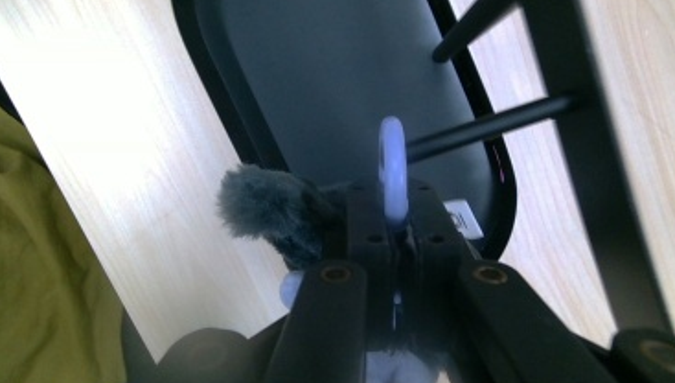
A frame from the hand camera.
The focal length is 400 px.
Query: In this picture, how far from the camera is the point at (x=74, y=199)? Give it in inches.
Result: Its depth is about 12.3 inches.
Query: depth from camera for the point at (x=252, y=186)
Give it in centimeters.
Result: 9.4 centimeters from the camera.
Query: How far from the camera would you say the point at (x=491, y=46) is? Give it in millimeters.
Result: Maybe 253 millimeters.
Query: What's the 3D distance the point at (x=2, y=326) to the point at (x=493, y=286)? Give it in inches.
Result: They're about 18.2 inches apart.
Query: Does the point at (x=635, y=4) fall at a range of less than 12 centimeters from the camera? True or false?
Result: false
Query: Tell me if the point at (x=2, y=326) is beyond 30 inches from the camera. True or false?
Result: false
